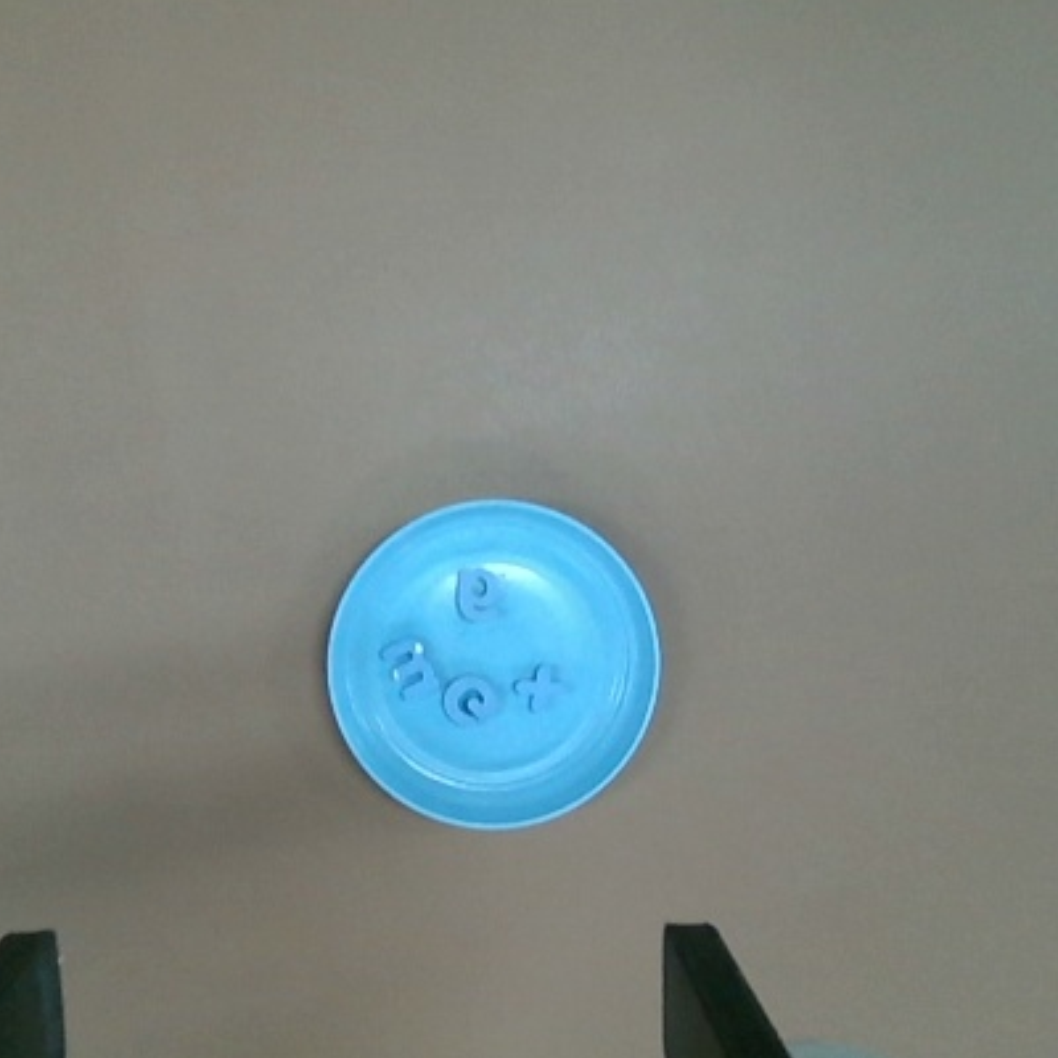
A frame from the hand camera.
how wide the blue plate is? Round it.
roughly 0.20 meters
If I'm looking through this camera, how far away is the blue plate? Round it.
roughly 0.63 meters
